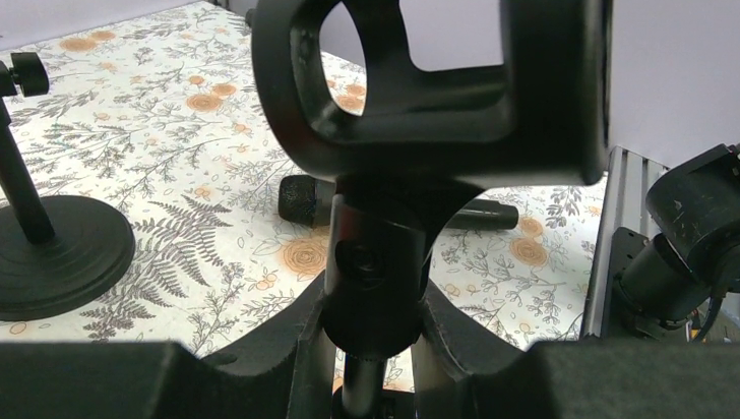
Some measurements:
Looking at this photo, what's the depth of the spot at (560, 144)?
Approx. 72 millimeters.
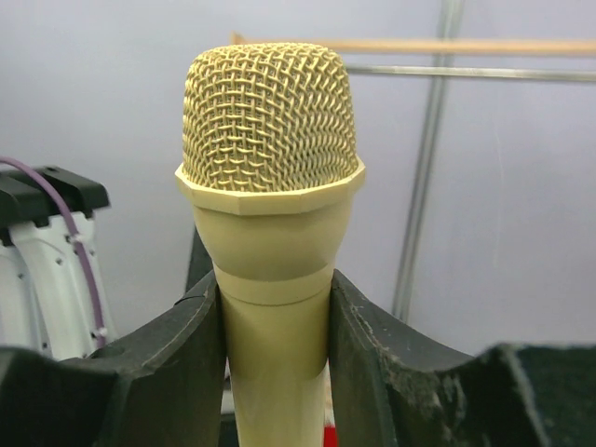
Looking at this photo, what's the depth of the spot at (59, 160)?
Approx. 678 millimeters.
